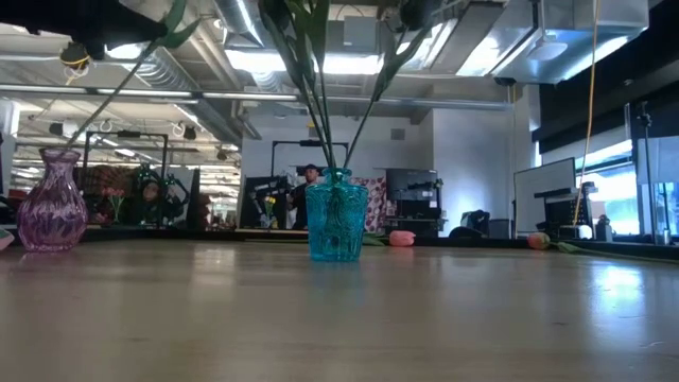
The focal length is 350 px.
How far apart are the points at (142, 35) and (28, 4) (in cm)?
11.1
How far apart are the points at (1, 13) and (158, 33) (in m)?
0.15
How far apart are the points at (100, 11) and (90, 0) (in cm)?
5.9
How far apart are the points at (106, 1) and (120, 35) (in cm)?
3.8
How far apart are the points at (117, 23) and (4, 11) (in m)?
0.10
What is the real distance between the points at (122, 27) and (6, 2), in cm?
10.7
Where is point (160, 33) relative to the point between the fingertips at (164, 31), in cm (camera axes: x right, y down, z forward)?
-0.2, 0.7, -0.8
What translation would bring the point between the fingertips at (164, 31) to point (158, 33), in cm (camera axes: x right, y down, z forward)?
-0.3, 0.7, -1.0
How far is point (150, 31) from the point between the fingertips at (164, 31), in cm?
2.2
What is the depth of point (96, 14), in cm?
40.7
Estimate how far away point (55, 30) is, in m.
0.41
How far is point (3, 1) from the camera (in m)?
0.37
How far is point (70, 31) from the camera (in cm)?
41.2
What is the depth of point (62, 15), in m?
0.40
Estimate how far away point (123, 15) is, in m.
0.43
